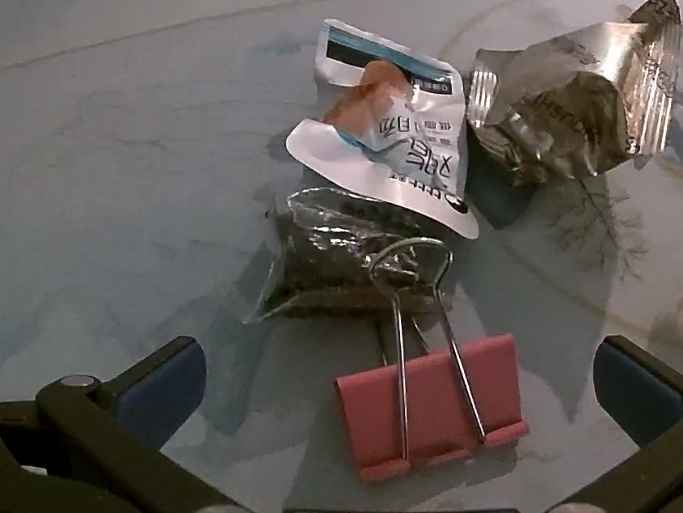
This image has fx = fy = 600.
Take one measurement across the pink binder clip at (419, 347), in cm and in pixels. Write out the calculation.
Real size ≈ 6.3 cm
Edges: (391, 245), (451, 460)
Size in the image = √((451 - 391)² + (460 - 245)²) = 223 px
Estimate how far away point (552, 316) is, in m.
0.186
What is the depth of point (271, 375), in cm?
16.8
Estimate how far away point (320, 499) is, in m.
0.144
